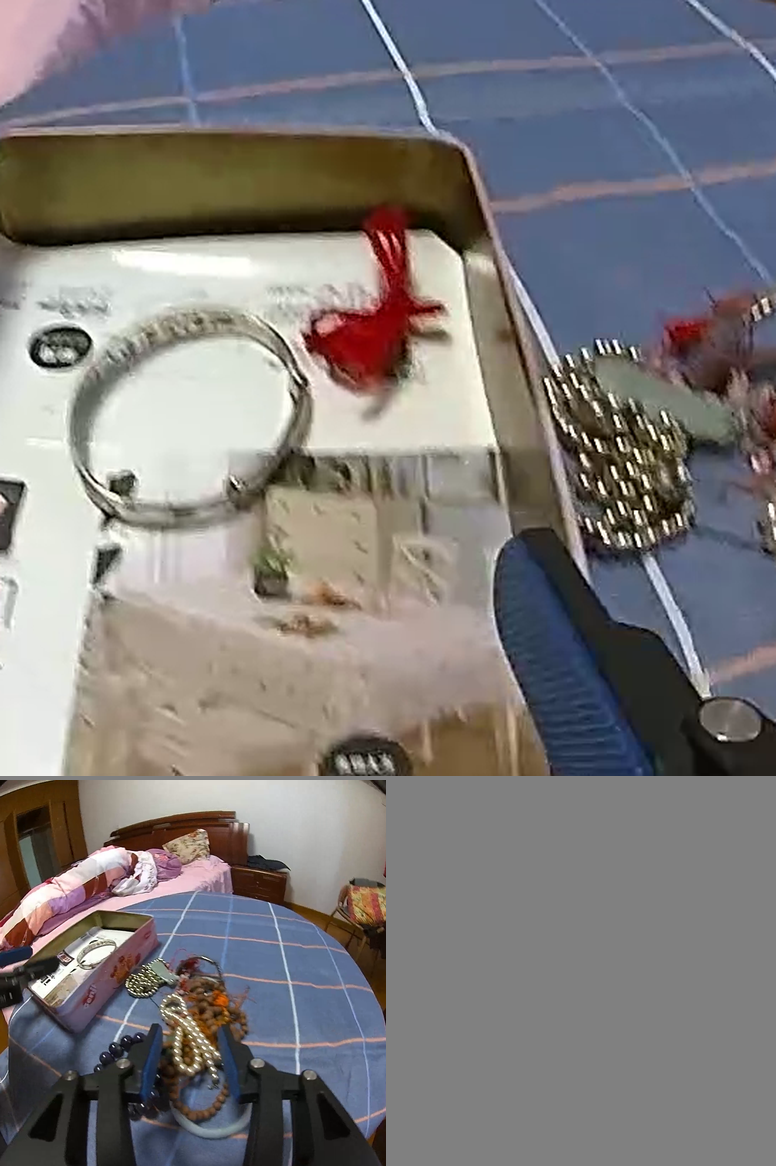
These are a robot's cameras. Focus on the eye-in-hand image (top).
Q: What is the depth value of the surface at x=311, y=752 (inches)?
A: 6.7 inches.
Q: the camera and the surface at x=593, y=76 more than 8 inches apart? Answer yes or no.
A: Yes.
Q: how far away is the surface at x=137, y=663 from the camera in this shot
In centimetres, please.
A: 17.9 centimetres.
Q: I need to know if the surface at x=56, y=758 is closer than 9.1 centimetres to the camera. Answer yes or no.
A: No.
